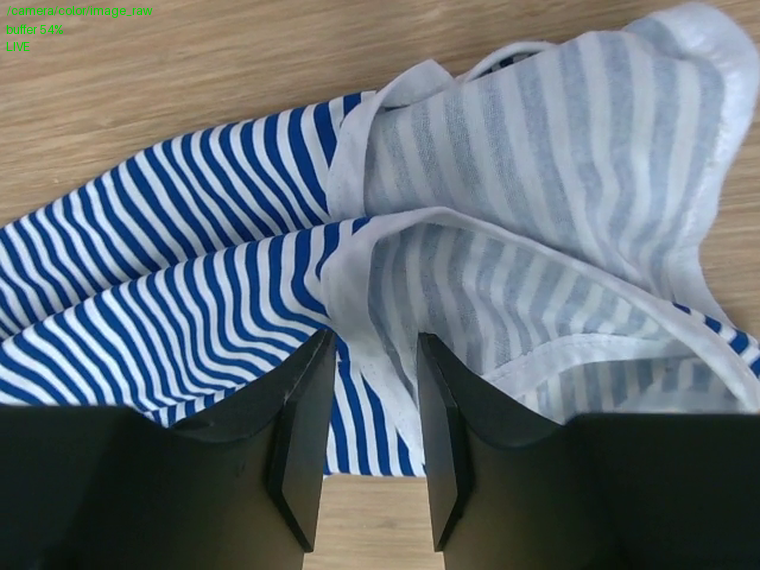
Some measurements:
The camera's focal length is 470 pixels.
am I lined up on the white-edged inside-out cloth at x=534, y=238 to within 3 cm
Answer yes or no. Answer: No
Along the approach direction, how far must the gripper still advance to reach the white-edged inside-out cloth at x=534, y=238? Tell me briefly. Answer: Approx. 1.8 cm.
